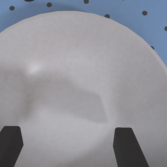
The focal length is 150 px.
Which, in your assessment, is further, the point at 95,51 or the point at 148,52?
the point at 95,51

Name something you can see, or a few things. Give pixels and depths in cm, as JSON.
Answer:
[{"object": "bowl", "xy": [72, 93], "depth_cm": 15.7}]

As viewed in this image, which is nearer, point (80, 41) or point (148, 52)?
point (148, 52)

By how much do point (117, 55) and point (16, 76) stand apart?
0.10 meters

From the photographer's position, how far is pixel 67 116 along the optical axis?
0.15 meters

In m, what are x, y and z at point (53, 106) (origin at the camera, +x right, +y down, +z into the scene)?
(-0.030, 0.023, 0.154)

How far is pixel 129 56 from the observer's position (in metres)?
0.14

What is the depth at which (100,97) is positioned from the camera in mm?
157

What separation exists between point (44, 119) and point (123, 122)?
0.254ft

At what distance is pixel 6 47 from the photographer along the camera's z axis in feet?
0.43

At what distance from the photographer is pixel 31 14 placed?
0.17m

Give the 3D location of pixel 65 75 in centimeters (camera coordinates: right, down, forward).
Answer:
(-1.9, -0.9, 16.0)

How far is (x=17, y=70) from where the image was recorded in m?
0.14

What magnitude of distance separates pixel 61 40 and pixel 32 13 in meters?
0.06

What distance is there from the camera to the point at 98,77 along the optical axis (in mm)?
159

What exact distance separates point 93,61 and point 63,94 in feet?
0.15

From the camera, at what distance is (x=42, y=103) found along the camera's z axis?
155mm
